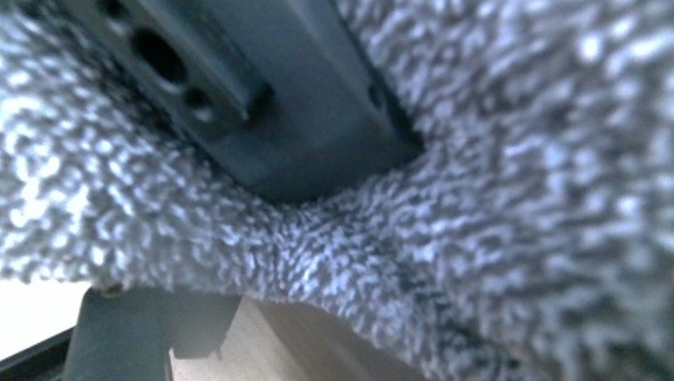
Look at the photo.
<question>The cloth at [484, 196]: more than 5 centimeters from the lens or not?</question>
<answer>no</answer>
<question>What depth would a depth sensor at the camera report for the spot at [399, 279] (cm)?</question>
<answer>It's about 4.1 centimeters away.</answer>
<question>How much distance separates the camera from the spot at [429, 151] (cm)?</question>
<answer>Around 3.7 centimeters.</answer>
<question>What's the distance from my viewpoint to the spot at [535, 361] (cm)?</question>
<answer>Roughly 3.2 centimeters from the viewpoint.</answer>
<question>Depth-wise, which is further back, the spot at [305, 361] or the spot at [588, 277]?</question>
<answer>The more distant is the spot at [305, 361].</answer>
